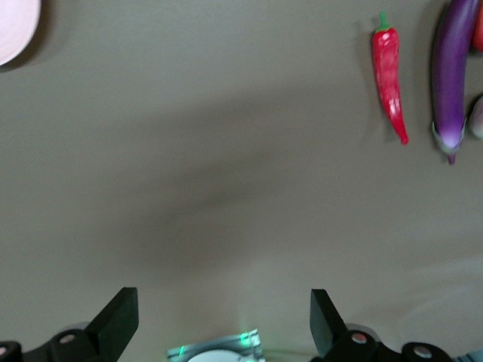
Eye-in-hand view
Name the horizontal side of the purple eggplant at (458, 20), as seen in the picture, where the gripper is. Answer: left
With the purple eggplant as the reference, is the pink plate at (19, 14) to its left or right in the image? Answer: left
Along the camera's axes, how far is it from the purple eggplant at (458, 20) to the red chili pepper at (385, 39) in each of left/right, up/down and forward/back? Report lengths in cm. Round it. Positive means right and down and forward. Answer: [-9, 2, 0]
